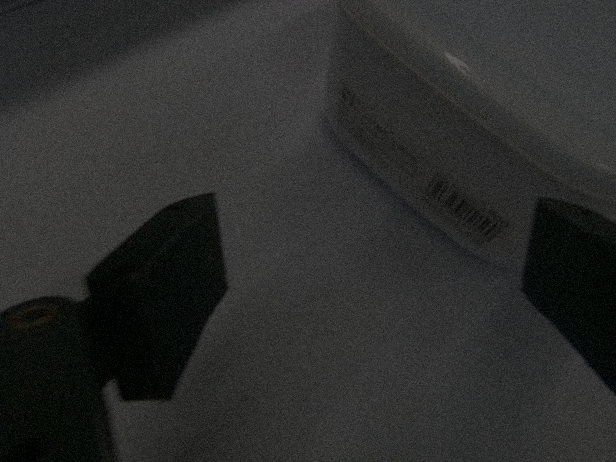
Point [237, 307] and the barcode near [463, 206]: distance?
78 mm
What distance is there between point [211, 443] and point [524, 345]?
100 mm
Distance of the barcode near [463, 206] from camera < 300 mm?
yes
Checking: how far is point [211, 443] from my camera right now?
112 mm
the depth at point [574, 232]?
78 mm
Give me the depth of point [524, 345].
131 mm
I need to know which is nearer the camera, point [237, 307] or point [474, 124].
point [474, 124]
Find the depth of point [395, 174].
145 mm
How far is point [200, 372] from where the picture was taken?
120 mm
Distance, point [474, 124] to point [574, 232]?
43 mm
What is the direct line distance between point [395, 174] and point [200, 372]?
89 mm
